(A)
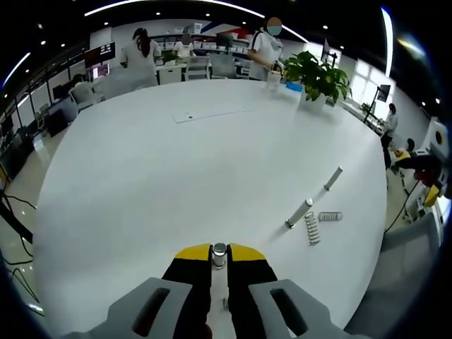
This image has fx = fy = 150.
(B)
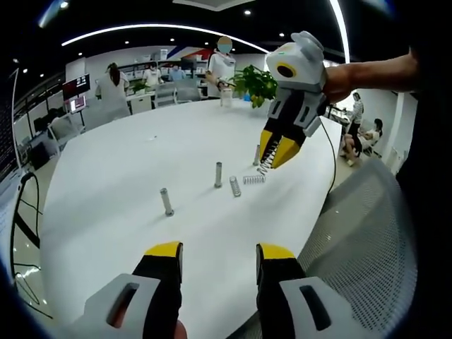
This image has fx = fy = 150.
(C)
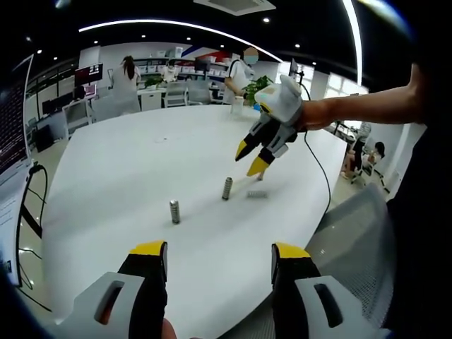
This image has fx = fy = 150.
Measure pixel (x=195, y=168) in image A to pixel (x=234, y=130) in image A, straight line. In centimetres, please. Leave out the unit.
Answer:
16.8
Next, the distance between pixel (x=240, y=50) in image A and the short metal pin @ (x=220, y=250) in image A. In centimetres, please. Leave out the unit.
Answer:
599.8
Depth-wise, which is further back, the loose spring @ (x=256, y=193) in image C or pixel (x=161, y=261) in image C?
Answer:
loose spring @ (x=256, y=193) in image C
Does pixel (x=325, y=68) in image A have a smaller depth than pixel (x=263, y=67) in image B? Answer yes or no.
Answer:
yes
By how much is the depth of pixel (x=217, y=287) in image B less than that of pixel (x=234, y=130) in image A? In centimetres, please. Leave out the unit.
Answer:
21.0
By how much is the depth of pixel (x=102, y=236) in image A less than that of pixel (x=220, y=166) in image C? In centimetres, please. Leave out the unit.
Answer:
30.4
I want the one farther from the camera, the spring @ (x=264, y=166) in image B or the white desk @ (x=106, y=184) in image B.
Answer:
white desk
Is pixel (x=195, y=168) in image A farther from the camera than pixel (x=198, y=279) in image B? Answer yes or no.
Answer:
yes
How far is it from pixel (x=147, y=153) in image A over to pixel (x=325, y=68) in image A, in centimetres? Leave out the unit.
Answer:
81.1
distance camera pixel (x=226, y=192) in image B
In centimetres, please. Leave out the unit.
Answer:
31.2
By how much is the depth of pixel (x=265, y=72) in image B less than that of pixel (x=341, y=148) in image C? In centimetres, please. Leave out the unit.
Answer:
30.5
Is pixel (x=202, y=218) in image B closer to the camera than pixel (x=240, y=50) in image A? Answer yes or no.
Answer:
yes
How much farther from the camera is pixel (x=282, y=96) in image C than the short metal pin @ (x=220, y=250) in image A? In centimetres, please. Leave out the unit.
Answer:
9.2
